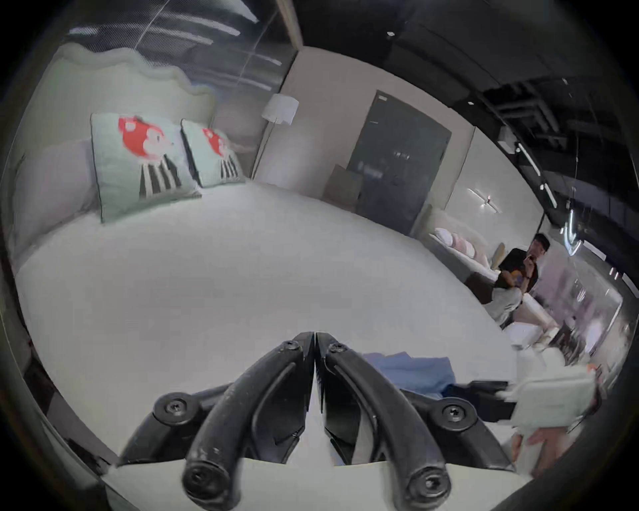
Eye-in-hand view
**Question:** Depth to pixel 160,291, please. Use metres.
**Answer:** 0.23

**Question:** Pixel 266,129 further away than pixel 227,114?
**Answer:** Yep.

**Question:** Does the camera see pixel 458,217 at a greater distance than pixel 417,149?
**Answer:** Yep.

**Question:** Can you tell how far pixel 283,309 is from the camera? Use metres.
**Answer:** 0.31

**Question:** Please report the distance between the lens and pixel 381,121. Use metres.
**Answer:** 2.30

